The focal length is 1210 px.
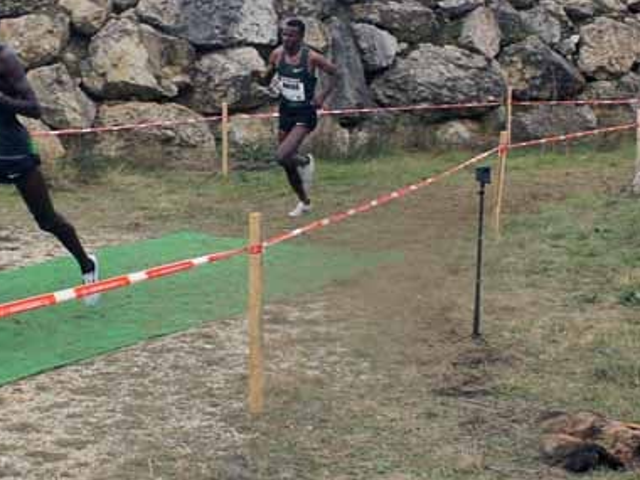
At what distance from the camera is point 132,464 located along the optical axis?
538cm

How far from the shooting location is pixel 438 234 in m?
11.6

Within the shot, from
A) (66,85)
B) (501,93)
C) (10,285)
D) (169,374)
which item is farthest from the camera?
(501,93)

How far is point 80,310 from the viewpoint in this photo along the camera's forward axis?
822 cm

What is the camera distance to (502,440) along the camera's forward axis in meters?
5.89

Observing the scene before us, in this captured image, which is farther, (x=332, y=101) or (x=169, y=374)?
(x=332, y=101)

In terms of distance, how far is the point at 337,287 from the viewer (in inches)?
368

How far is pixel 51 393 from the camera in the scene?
6344 millimetres

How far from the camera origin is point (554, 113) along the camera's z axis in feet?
60.0

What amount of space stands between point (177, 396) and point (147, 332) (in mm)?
1363

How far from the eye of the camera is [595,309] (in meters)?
8.58

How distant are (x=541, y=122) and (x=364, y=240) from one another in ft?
24.9

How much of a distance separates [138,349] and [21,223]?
4.64 meters

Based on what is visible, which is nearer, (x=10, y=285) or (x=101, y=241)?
(x=10, y=285)

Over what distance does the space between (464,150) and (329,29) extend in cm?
249

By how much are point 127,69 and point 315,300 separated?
22.6ft

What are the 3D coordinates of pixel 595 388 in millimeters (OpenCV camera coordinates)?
(1424, 768, 6731)

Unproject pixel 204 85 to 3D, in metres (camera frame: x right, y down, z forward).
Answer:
(-1.47, -1.98, 15.34)

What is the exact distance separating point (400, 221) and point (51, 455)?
7.13 meters

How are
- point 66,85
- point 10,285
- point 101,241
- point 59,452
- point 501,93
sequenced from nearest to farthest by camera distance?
point 59,452 → point 10,285 → point 101,241 → point 66,85 → point 501,93

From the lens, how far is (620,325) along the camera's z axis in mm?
8034

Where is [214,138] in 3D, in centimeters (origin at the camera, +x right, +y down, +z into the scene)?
(-132, -127, 1515)

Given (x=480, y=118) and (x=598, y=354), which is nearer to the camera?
(x=598, y=354)
